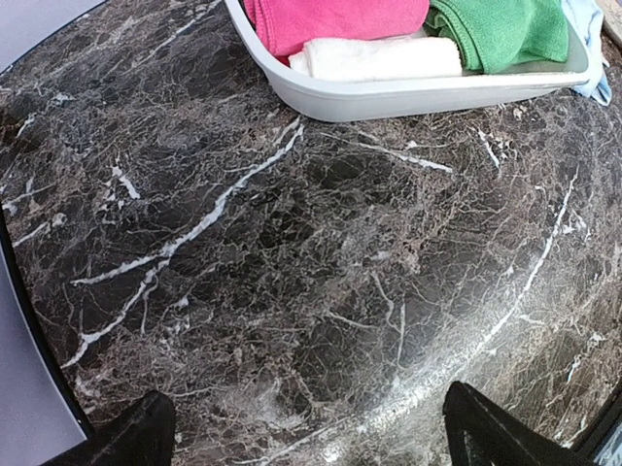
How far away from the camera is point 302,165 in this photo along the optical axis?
0.832ft

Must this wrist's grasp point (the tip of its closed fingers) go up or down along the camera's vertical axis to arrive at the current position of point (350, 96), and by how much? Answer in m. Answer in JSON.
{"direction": "up", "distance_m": 0.134}

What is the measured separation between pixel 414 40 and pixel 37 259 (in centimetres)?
35.7

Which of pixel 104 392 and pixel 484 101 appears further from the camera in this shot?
pixel 484 101

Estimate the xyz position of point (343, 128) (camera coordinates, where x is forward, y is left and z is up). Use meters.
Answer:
(0.263, -0.033, 0.086)

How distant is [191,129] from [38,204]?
158mm

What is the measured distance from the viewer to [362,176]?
0.256 m

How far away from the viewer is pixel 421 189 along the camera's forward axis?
25.7 centimetres

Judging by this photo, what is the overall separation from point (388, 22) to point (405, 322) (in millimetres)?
243

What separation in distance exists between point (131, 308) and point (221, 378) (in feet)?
0.277

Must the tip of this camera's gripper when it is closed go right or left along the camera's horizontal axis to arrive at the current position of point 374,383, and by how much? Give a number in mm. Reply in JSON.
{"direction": "right", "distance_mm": 50}

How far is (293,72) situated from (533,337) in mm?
289

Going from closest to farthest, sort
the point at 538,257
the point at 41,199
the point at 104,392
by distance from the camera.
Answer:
1. the point at 104,392
2. the point at 41,199
3. the point at 538,257

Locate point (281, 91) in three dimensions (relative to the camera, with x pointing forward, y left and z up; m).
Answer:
(0.216, 0.015, 0.098)

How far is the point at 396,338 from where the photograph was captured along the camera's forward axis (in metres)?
0.233

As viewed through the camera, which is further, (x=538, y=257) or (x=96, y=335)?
(x=538, y=257)

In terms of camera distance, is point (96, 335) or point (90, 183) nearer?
point (96, 335)

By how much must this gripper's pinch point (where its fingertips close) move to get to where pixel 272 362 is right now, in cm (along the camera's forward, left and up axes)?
(13.1, 2.4, -3.7)

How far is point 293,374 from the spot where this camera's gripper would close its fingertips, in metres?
0.139

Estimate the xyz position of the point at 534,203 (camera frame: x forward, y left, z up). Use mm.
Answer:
(265, -220, 29)

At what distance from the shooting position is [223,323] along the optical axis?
22.7cm

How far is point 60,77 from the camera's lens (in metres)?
0.256

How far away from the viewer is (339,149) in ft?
0.849

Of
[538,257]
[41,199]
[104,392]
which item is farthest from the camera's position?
[538,257]

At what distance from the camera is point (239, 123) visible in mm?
257

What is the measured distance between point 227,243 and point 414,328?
6.02 inches

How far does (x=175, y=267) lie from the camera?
0.760 feet
